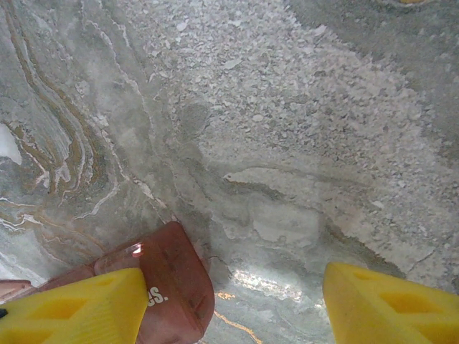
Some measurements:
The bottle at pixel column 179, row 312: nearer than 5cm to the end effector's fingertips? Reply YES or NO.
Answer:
YES
